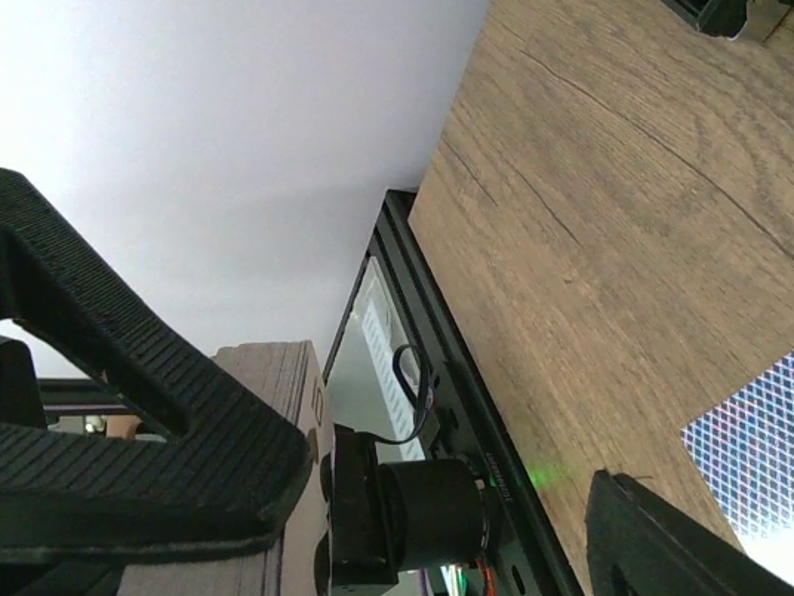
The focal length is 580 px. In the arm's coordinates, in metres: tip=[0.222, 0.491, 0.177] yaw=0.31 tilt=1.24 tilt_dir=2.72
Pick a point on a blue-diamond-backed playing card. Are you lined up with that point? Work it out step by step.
Blue-diamond-backed playing card: at (784, 452)
Spot straight below the gripper: (408, 506)
Gap right in the picture ≈ -0.042 m, after correcting for the viewing angle (in raw pixels, the point is right of the landing spot)
Gap up in the picture ≈ 0.007 m
Picture right, in the arm's axes = (cos(yaw), sin(yaw)) = (cos(0.31), sin(0.31)) = (0.952, 0.305)
Picture up, in the arm's axes = (-sin(yaw), cos(yaw)) = (-0.305, 0.952)
Move = gap right * picture right + gap up * picture up = -0.042 * (0.952, 0.305) + 0.007 * (-0.305, 0.952) = (-0.042, -0.006) m
New position = tip + move = (0.222, 0.491) + (-0.042, -0.006) = (0.180, 0.485) m
Length of the move = sqrt((-0.042)^2 + (-0.006)^2) = 0.042 m
Lined up (within 0.02 m)? 0.042 >= 0.02, so no
